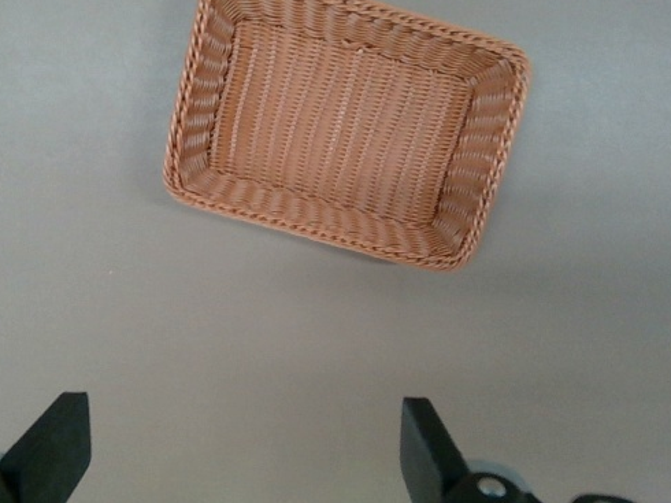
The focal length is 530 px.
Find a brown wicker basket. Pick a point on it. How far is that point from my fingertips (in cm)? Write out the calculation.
Where the fingertips would meet: pixel (246, 426), depth ≈ 16.4 cm
Brown wicker basket: pixel (340, 119), depth ≈ 59.9 cm
Forward = object depth − fingertip depth = 59.9 − 16.4 = 43.5 cm
Right of the fingertips ≈ 7.9 cm
Down from the fingertips ≈ -18.1 cm
Total distance = √(forward² + right² + down²) = √(43.5² + 7.9² + (-18.1)²) = 47.8 cm
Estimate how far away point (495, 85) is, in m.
0.565
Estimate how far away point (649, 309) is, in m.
0.648
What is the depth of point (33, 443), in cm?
12.1
